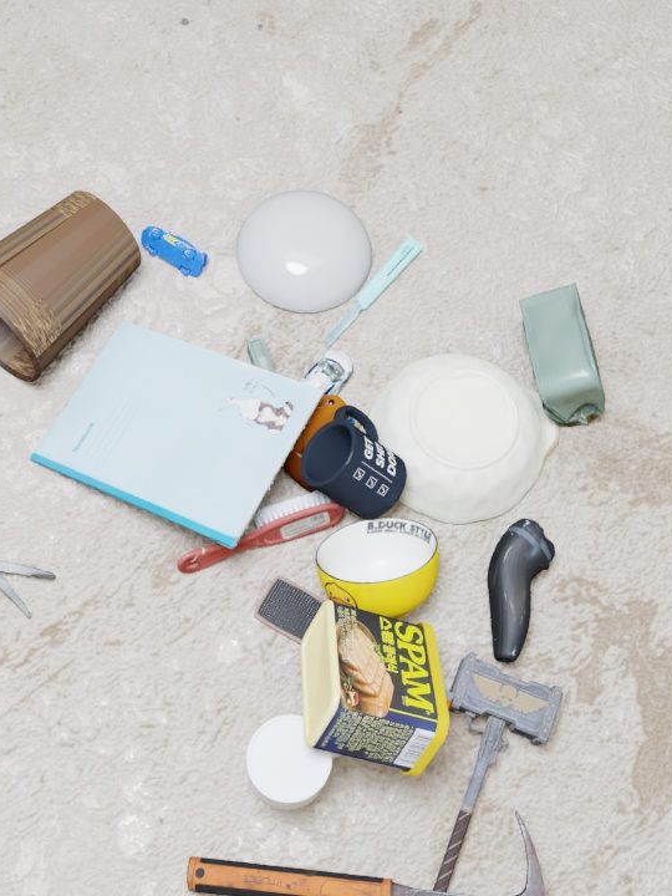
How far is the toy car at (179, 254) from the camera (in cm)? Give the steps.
Edge pixels: (141, 232), (205, 269)
Physical size across the line of sight ≈ 8.1 cm
Size in the image = √((205 − 141)² + (269 − 232)²) = 74 px
Focal length ≈ 1140 px
Depth = focal length × physical size ÷ size in the image = 1140 × 8.1 ÷ 74 = 124.8 cm
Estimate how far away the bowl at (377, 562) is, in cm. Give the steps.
Edge pixels: (316, 567), (439, 567)
Physical size across the line of sight ≈ 11.7 cm
Size in the image = 439 − 316 = 123 px
Depth = focal length × physical size ÷ size in the image = 1140 × 11.7 ÷ 123 = 108.4 cm
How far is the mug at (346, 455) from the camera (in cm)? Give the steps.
Edge pixels: (316, 431), (394, 505)
Physical size across the line of sight ≈ 10.5 cm
Size in the image = √((394 − 316)² + (505 − 431)²) = 108 px
Depth = focal length × physical size ÷ size in the image = 1140 × 10.5 ÷ 108 = 110.8 cm
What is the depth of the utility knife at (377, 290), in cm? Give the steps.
Edge pixels: (418, 241), (324, 341)
Physical size across the line of sight ≈ 14.9 cm
Size in the image = √((418 − 324)² + (341 − 241)²) = 137 px
Depth = focal length × physical size ÷ size in the image = 1140 × 14.9 ÷ 137 = 124.0 cm
